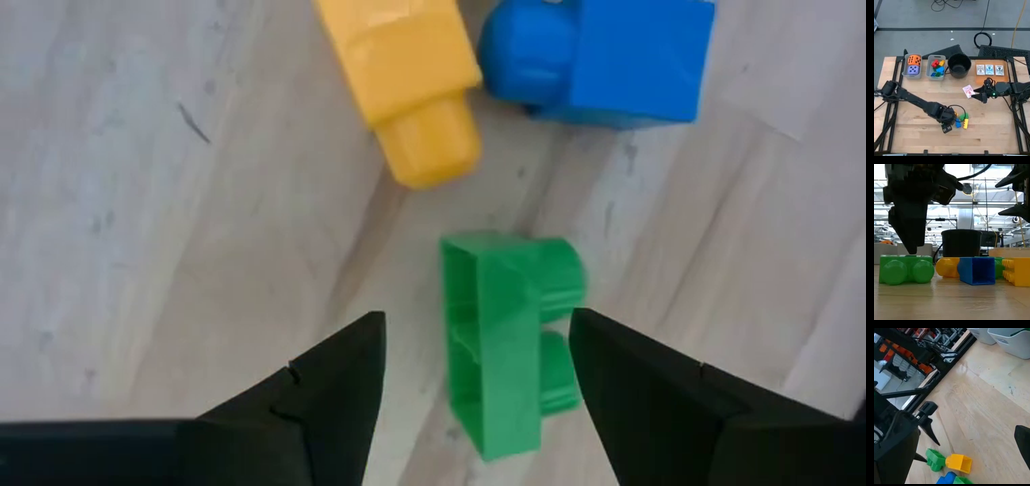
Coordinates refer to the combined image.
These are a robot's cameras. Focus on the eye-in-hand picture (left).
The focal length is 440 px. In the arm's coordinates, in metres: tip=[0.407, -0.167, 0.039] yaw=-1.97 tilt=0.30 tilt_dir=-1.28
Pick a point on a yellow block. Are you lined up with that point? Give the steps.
Yellow block: at (404, 81)
Where the gripper would land: (447, 293)
Offset right in the picture: about -0.015 m
Offset up in the picture: about 0.059 m
Picture right, in the arm's axes = (cos(yaw), sin(yaw)) = (cos(-1.97), sin(-1.97)) = (-0.389, -0.921)
Picture up, in the arm's axes = (-sin(yaw), cos(yaw)) = (0.921, -0.389)
Move = offset right * picture right + offset up * picture up = -0.015 * (-0.389, -0.921) + 0.059 * (0.921, -0.389) = (0.060, -0.009) m
New position = tip + move = (0.407, -0.167) + (0.060, -0.009) = (0.467, -0.176) m
Length of the move = sqrt(0.060^2 + (-0.009)^2) = 0.061 m
Lined up (within 0.02 m)? 0.061 >= 0.02, so no
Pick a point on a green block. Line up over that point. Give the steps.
Green block: at (503, 336)
Where the gripper would land: (447, 293)
Offset right in the picture: about 0.011 m
Offset up in the picture: about -0.007 m
Picture right, in the arm's axes = (cos(yaw), sin(yaw)) = (cos(-1.97), sin(-1.97)) = (-0.389, -0.921)
Picture up, in the arm's axes = (-sin(yaw), cos(yaw)) = (0.921, -0.389)
Move = offset right * picture right + offset up * picture up = 0.011 * (-0.389, -0.921) + (-0.007) * (0.921, -0.389) = (-0.011, -0.007) m
New position = tip + move = (0.407, -0.167) + (-0.011, -0.007) = (0.396, -0.174) m
Length of the move = sqrt((-0.011)^2 + (-0.007)^2) = 0.013 m
Lined up before moving (within 0.02 m)? 0.013 < 0.02, so yes
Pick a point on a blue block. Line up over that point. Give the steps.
Blue block: at (610, 61)
Where the gripper would land: (447, 293)
Offset right in the picture: about 0.037 m
Offset up in the picture: about 0.066 m
Picture right, in the arm's axes = (cos(yaw), sin(yaw)) = (cos(-1.97), sin(-1.97)) = (-0.389, -0.921)
Picture up, in the arm's axes = (-sin(yaw), cos(yaw)) = (0.921, -0.389)
Move = offset right * picture right + offset up * picture up = 0.037 * (-0.389, -0.921) + 0.066 * (0.921, -0.389) = (0.046, -0.060) m
New position = tip + move = (0.407, -0.167) + (0.046, -0.060) = (0.453, -0.227) m
Length of the move = sqrt(0.046^2 + (-0.060)^2) = 0.076 m
Lined up before moving (within 0.02 m)? 0.076 >= 0.02, so no
